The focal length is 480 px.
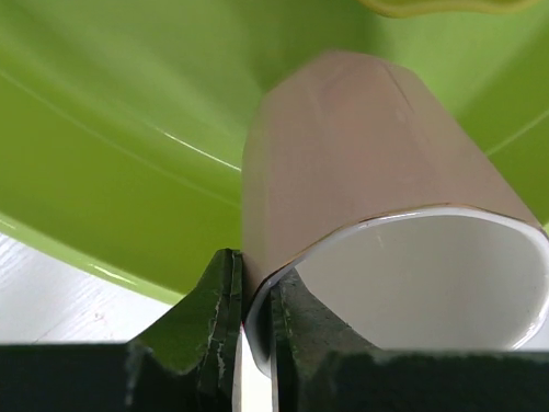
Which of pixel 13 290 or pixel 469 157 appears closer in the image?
pixel 469 157

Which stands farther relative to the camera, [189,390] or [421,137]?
[421,137]

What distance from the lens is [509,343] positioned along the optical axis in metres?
0.140

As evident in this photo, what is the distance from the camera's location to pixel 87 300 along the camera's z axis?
0.285 meters

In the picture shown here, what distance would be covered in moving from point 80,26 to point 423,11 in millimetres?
140

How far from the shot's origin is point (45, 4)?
0.193 meters

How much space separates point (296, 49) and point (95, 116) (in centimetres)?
9.8

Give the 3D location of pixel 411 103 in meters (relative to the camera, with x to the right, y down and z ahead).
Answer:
(0.041, -0.031, 0.145)

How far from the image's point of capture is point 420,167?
11.8cm

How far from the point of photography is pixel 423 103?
0.484 ft

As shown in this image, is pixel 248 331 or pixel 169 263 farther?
pixel 169 263

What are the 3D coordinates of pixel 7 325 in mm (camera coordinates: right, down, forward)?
(-164, 74, 286)

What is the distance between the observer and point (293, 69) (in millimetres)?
224

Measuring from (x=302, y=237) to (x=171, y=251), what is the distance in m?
0.099

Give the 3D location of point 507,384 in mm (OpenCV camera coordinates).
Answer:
(16, 12, 32)

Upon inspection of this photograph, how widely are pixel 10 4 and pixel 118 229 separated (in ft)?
0.342

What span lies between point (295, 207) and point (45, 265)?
0.203 metres

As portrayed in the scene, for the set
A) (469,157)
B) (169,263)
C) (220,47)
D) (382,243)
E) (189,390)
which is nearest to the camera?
(189,390)

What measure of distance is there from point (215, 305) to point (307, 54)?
157 mm

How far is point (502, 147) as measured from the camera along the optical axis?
22.1 cm

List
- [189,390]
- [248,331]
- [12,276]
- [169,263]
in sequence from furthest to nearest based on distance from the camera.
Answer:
[12,276] > [169,263] > [248,331] > [189,390]

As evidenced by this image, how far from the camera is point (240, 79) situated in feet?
0.732

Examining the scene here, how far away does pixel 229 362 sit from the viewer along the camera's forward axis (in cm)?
6.6
